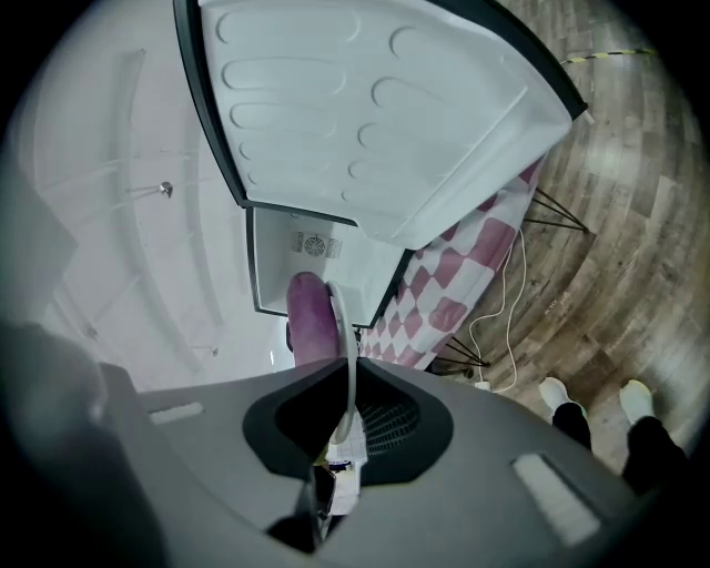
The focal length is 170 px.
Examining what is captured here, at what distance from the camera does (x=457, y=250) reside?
321 mm

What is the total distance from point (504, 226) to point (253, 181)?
46.8 cm

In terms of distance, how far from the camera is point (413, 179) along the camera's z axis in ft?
0.790

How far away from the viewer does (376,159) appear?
21.6cm

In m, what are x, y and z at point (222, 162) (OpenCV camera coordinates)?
(-0.228, -0.201, 0.203)

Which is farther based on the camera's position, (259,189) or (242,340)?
(242,340)

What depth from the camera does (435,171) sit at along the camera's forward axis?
21.7 centimetres

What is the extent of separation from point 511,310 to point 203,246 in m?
4.617

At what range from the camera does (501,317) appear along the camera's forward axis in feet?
2.616

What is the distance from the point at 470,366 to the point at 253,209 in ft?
4.465

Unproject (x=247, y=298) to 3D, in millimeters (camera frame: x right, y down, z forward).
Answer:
(-2638, 441, 3644)

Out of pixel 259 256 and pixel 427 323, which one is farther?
pixel 259 256

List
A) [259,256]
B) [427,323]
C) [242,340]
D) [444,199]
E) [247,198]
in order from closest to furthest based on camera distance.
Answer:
[444,199] → [247,198] → [427,323] → [259,256] → [242,340]

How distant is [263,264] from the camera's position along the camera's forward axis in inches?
19.83

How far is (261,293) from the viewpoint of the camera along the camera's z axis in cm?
53.4

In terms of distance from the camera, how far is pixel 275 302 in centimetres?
60.1

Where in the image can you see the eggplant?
[311,316]

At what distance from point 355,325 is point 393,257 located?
1.004 feet
